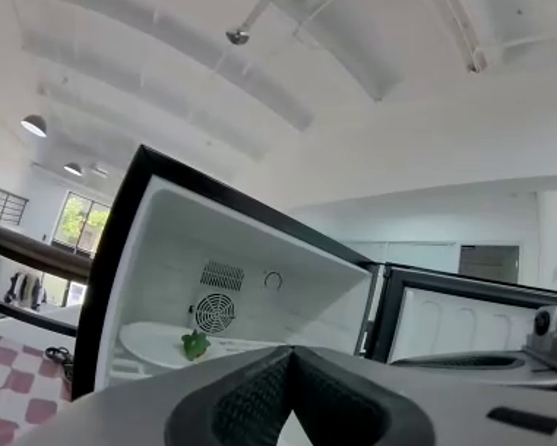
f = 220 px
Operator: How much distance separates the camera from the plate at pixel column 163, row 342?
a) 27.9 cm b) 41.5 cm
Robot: a
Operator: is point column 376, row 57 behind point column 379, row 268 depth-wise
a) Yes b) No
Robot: a
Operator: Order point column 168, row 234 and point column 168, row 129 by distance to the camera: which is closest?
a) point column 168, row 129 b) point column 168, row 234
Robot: b
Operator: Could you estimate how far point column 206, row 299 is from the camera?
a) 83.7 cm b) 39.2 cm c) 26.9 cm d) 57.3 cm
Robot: b
